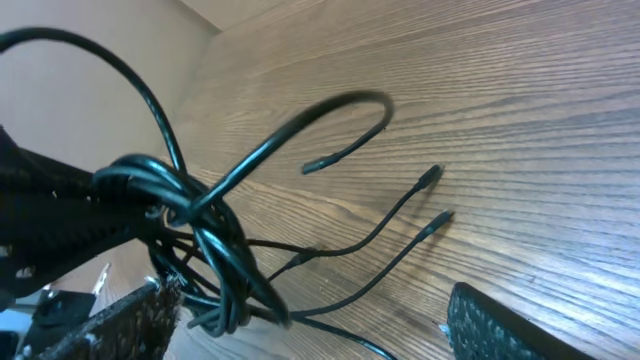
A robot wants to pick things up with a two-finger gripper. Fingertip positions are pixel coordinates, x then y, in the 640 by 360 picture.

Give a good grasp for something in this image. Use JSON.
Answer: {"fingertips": [[350, 141], [369, 155]]}

